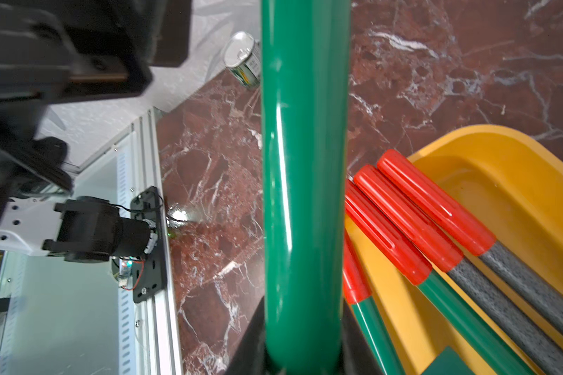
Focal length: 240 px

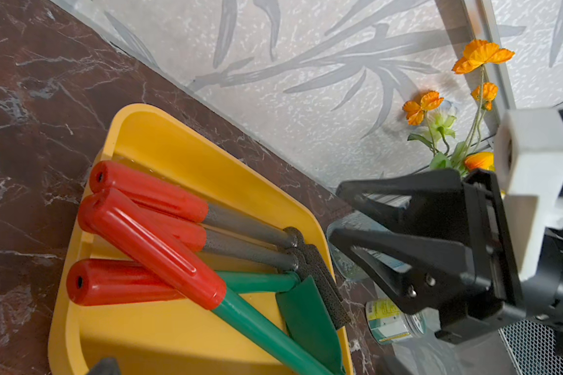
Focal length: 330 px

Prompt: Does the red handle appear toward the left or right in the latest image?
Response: Left

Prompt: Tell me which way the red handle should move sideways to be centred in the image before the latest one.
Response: Left

